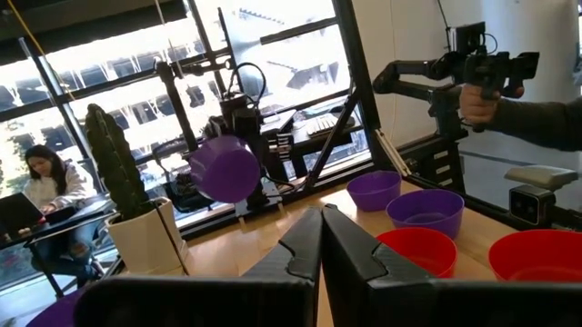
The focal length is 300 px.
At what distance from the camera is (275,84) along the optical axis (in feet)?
10.318

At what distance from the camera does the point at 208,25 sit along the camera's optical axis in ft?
9.022

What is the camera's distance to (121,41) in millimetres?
2664

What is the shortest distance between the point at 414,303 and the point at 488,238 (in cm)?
49.0

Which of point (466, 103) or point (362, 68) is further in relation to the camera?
point (362, 68)

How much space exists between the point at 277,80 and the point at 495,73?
2.817 metres

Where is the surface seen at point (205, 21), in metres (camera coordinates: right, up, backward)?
(-0.822, 1.357, -2.734)

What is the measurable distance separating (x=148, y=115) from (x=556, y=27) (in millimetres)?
3731

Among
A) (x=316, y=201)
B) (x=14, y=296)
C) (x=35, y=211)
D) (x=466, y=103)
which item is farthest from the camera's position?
(x=14, y=296)

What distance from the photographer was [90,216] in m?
1.620

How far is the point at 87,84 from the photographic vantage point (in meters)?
2.700

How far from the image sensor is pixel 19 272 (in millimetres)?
2591

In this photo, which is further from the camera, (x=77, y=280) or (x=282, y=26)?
(x=282, y=26)

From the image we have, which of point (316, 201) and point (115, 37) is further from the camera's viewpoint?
point (115, 37)

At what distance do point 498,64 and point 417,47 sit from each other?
245.8cm

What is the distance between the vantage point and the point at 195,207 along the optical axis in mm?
2475

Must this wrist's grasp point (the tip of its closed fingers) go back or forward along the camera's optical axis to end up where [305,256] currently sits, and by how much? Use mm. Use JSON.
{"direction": "back", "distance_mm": 44}

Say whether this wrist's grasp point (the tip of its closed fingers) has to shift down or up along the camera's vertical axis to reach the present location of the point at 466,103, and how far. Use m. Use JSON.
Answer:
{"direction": "up", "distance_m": 0.134}

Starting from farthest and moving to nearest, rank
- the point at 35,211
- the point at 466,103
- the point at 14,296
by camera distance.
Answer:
the point at 14,296
the point at 35,211
the point at 466,103

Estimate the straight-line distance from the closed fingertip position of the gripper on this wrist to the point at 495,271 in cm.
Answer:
31.5

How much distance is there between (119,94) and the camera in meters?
2.827

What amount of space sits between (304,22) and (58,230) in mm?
2731

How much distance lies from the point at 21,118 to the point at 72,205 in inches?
58.99

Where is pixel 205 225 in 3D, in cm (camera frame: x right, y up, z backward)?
(-22.9, -15.3, -75.8)

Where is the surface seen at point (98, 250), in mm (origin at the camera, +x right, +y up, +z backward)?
(-1378, -593, -2057)

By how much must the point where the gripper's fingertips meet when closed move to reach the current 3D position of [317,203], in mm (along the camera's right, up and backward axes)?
(49, -75, -626)

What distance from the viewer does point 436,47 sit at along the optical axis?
2658 millimetres
